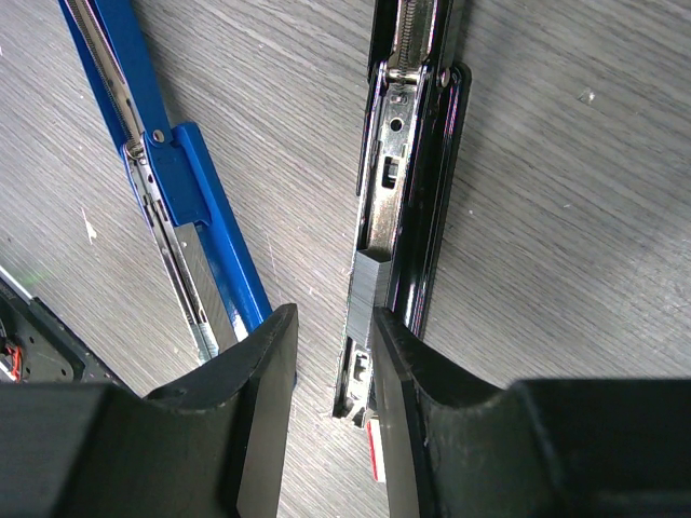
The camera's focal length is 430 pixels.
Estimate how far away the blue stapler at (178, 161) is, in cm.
20.7
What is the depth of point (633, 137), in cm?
13.2
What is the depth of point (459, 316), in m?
0.177
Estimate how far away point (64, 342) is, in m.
0.331
